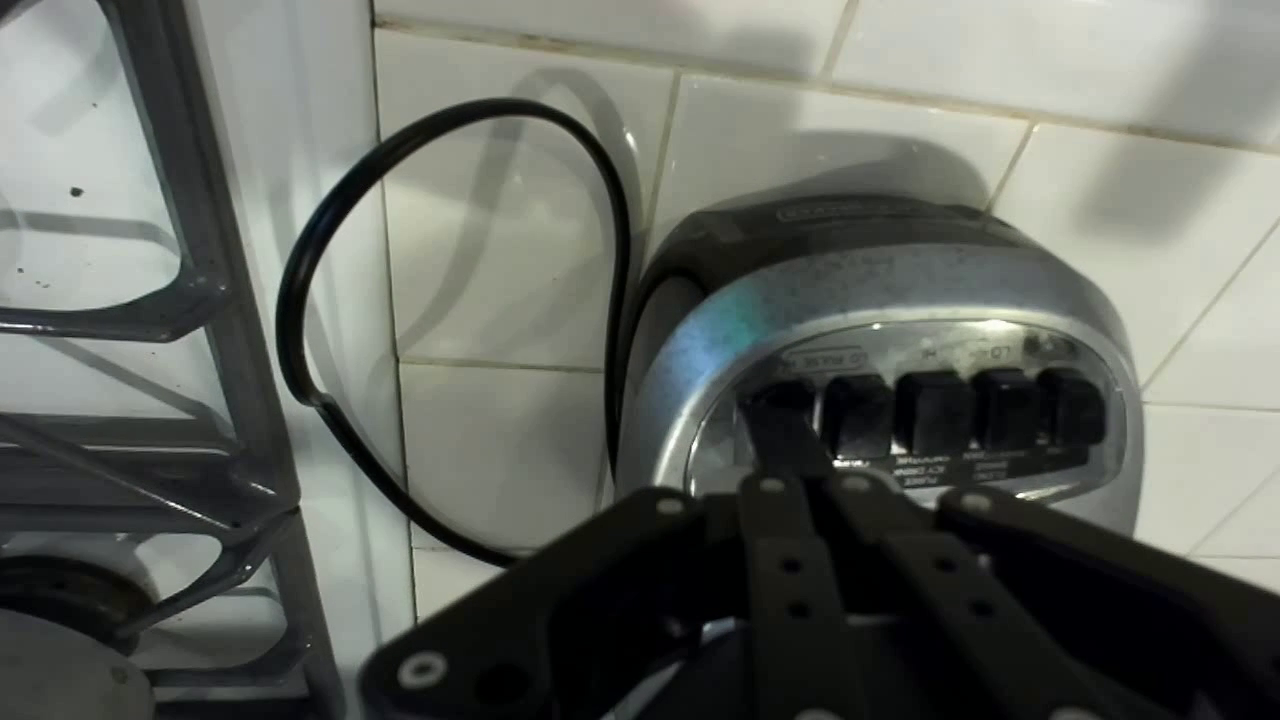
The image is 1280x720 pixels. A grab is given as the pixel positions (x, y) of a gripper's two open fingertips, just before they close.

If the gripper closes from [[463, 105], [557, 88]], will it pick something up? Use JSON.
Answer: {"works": false, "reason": "finger_hits_object"}

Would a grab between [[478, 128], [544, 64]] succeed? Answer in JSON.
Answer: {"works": false, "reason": "slips"}

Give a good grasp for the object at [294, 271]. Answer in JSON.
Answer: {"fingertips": [[203, 232], [484, 181]]}

